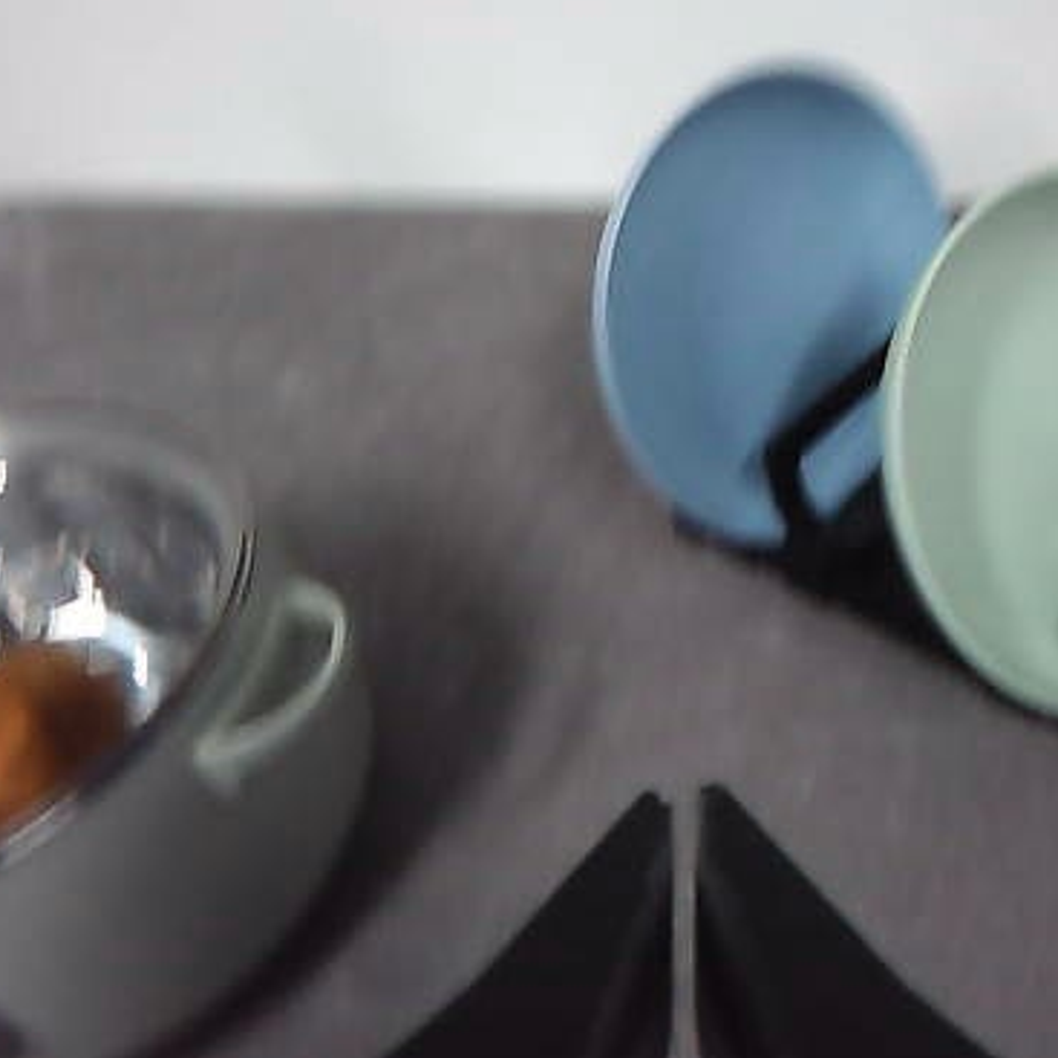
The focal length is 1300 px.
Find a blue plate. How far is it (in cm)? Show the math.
Position in the image: (774, 234)
Edges: (643, 473), (851, 84)
Span in the image = √((851 − 643)² + (473 − 84)²) = 441 px
Actual span ≈ 18.5 cm
Distance = focal length × actual span / span in the image = 1300 × 18.5 / 441 = 54.5 cm
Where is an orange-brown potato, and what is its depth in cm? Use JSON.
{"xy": [15, 727], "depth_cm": 46.1}
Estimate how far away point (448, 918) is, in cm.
49.0
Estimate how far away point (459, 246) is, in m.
0.831
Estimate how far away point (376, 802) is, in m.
0.534
